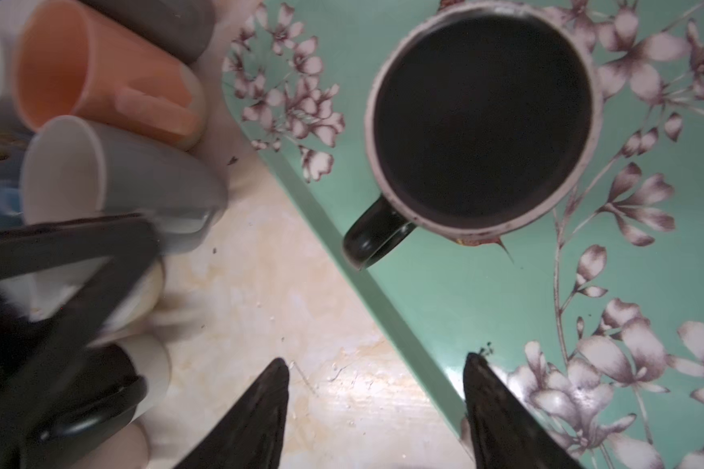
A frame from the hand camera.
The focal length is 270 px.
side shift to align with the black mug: Right 4.1 centimetres
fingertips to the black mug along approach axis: 4.3 centimetres
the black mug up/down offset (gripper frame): Up 7.0 centimetres
